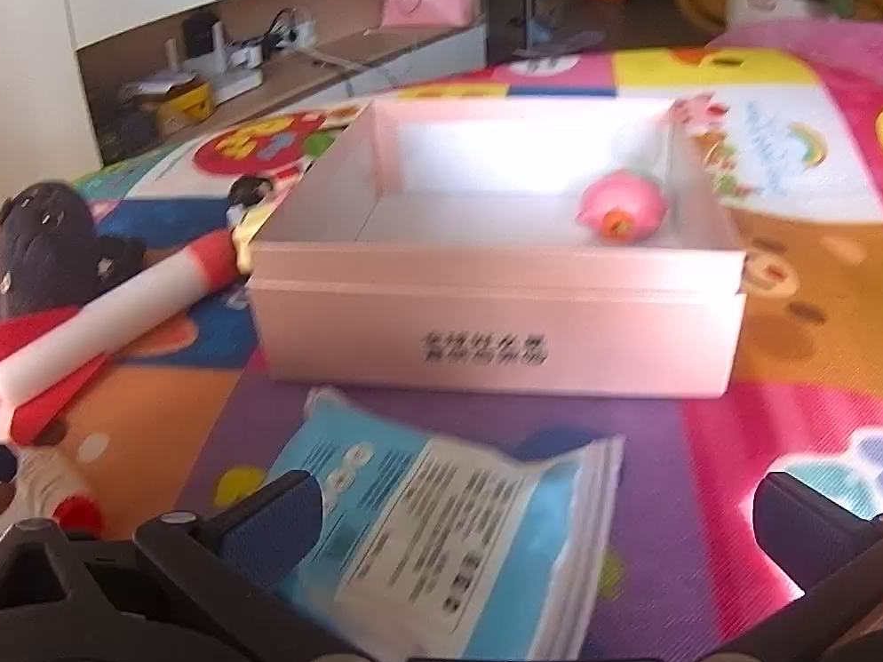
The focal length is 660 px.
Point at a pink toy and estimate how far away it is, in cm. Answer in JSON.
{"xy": [624, 204], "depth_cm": 35.7}
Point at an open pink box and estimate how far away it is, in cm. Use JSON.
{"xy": [499, 332], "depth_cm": 26.0}
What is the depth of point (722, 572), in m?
0.202
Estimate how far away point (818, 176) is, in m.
0.478
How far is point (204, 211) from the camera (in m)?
0.427
